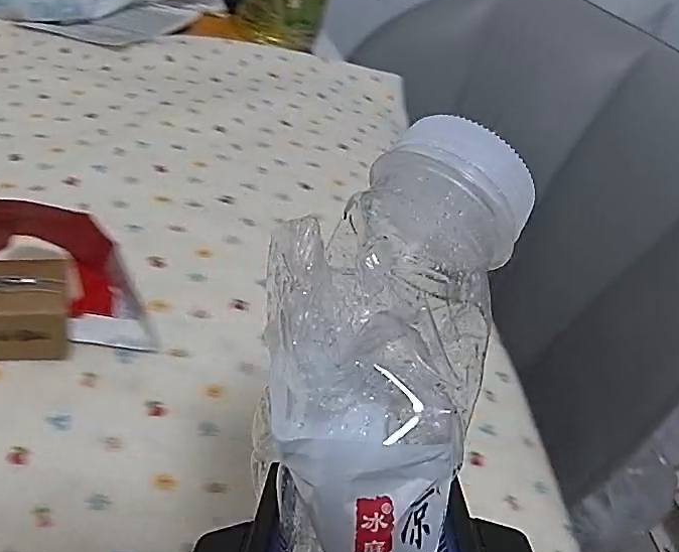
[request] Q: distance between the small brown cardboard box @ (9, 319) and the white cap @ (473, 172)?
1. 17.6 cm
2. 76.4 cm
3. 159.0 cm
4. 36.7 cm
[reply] 1.
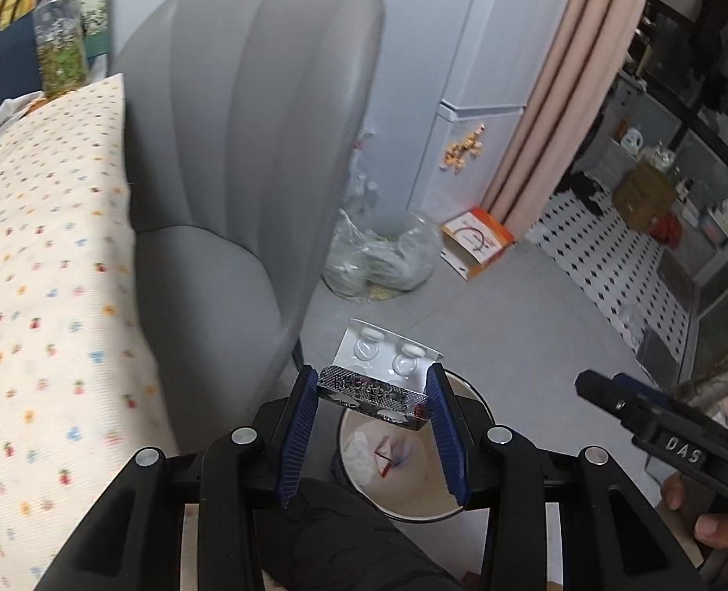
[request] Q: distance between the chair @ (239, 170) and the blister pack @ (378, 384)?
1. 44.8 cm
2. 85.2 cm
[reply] 1.
